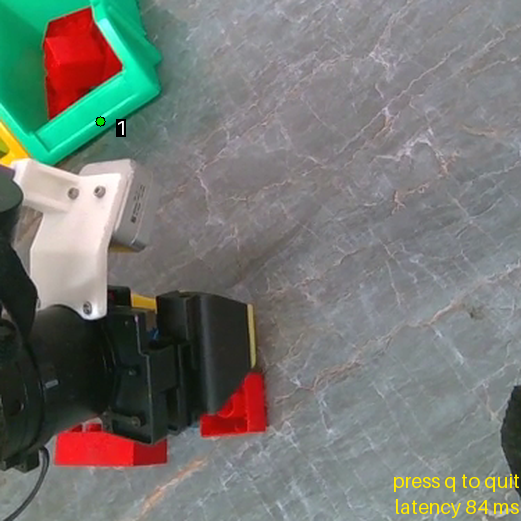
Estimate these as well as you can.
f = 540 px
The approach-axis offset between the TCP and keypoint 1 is 34 centimeters.
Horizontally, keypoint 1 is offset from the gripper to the left.
